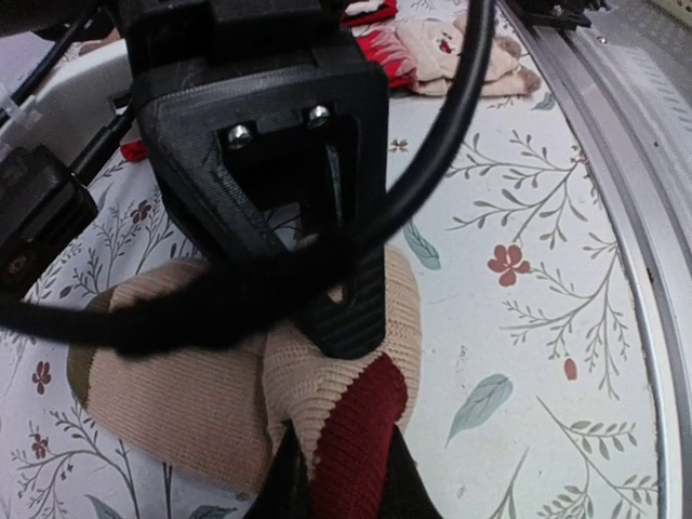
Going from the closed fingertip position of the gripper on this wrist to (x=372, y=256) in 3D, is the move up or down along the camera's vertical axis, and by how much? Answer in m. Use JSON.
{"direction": "up", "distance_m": 0.051}

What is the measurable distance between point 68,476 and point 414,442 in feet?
0.494

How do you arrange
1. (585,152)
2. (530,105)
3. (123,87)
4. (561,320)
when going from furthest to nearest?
(530,105), (585,152), (561,320), (123,87)

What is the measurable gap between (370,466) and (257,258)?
0.173 ft

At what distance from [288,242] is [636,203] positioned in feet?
0.572

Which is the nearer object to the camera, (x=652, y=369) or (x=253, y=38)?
(x=253, y=38)

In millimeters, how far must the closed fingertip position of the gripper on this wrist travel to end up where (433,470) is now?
38

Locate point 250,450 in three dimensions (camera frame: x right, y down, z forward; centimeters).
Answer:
(-3.1, 6.5, 10.9)

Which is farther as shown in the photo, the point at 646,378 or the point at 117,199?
the point at 117,199

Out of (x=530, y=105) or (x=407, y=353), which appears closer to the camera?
(x=407, y=353)

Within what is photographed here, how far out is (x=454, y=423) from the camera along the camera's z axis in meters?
0.113

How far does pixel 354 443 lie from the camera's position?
0.233ft

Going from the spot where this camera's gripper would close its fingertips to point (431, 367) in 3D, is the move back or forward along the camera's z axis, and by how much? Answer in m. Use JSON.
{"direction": "forward", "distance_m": 0.031}

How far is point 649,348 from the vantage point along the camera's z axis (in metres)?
0.111

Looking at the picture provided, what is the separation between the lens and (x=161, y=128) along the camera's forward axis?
0.227ft

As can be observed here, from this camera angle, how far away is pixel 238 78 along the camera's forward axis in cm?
7.6

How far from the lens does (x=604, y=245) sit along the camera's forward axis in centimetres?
13.7

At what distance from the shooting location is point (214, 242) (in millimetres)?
119

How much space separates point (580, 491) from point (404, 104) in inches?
8.03

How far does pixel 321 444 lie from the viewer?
0.072 meters

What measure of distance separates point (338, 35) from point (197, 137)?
0.051 metres

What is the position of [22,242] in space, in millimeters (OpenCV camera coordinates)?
(-96, -3, 81)

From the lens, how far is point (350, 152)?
0.314 ft

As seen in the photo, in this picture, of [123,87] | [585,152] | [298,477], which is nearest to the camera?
[298,477]

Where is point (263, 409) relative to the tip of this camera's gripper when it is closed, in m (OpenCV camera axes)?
(-0.027, 0.000, 0.021)

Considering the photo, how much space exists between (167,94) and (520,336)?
13.6 cm

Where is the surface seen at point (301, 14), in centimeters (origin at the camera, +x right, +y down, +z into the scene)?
(-1.0, -5.5, 7.2)
